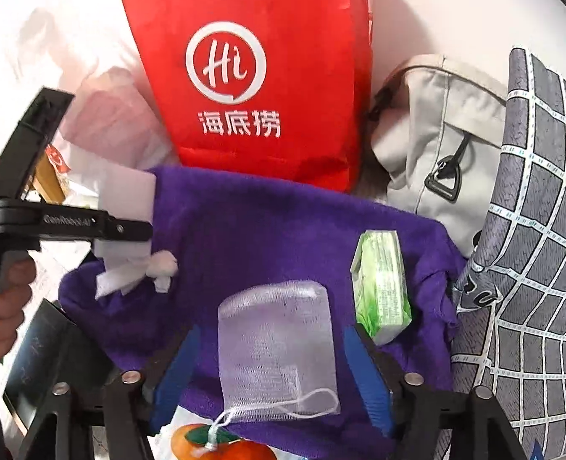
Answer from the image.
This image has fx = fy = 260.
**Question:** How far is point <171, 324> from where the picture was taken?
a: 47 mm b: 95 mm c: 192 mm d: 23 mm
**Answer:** c

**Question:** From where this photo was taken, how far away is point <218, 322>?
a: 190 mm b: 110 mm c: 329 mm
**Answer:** a

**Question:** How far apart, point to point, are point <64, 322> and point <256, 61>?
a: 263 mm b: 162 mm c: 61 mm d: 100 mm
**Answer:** a

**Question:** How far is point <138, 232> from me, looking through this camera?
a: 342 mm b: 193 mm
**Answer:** b

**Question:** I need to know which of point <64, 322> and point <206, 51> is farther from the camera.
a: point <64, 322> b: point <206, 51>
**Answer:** b

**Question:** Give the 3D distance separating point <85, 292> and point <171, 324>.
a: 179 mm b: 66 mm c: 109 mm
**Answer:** c

